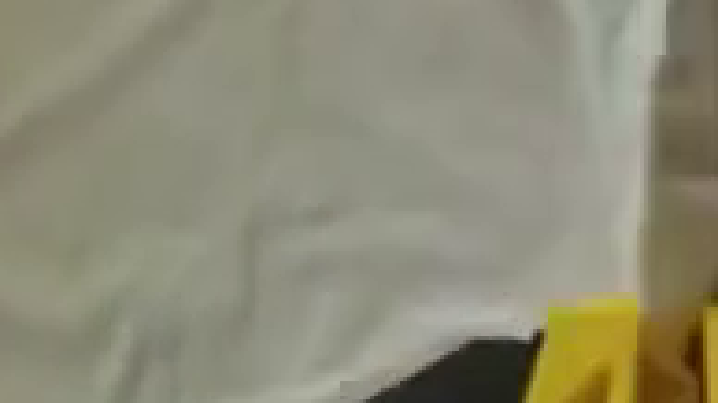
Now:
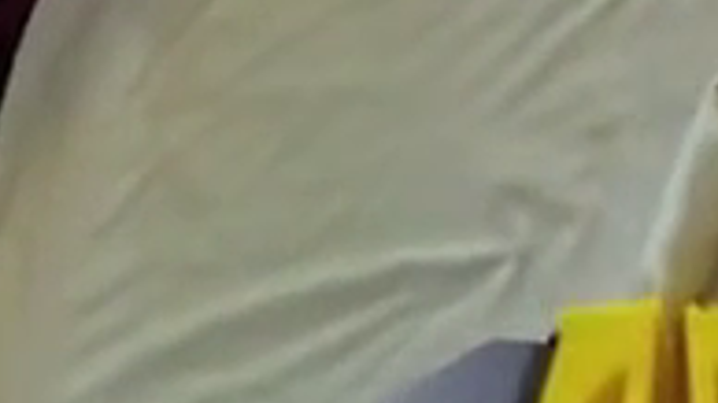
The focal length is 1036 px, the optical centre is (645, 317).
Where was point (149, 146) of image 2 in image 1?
out of view
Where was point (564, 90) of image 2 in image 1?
out of view
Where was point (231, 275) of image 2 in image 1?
[21, 343]
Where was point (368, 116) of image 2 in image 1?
[78, 114]
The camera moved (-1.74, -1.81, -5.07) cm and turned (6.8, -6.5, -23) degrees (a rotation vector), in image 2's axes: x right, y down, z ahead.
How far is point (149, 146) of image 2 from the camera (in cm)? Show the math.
Match in image 1: out of view, so can't triangulate
Depth ≈ 64.5 cm
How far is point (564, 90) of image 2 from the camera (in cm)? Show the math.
Match in image 1: out of view, so can't triangulate
Depth ≈ 38.2 cm
